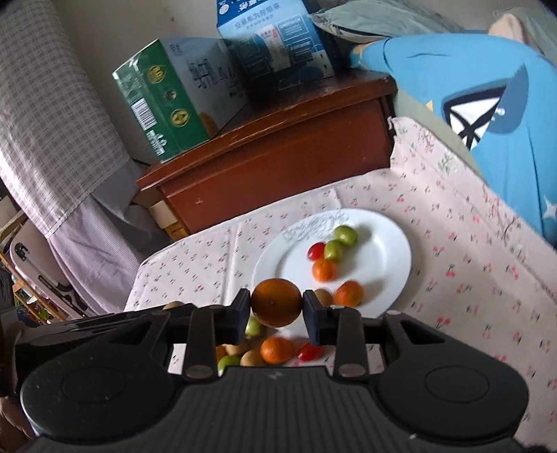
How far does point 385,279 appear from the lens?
0.884ft

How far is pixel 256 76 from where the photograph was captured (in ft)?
1.858

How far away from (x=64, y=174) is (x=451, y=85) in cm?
78.0

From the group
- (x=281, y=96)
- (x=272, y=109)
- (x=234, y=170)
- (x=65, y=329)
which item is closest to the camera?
(x=65, y=329)

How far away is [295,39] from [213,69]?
0.639ft

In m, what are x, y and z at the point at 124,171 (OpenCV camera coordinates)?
(-0.447, -0.187, 0.661)

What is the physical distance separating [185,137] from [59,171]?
0.408m

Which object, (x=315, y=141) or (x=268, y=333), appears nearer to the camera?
(x=268, y=333)

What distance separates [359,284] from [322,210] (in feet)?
0.623

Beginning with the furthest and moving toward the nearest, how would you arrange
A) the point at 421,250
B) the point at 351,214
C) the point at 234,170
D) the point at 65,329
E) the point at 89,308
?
the point at 89,308 → the point at 234,170 → the point at 351,214 → the point at 421,250 → the point at 65,329

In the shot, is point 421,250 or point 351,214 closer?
point 421,250

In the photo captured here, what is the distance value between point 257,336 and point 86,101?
758mm

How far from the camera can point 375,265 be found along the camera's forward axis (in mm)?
296

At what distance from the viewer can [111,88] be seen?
637mm

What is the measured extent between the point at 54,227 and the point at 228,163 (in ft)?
1.798

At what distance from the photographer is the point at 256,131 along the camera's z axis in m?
0.387

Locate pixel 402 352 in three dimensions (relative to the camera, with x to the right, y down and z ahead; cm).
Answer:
(3.5, 3.3, 6.0)

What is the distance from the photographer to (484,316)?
7.17 inches

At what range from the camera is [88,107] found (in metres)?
0.530

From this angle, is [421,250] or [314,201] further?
[314,201]

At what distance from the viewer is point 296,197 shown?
473 millimetres

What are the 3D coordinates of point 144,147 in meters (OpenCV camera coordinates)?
(-0.465, -0.308, 0.805)

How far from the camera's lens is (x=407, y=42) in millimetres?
235
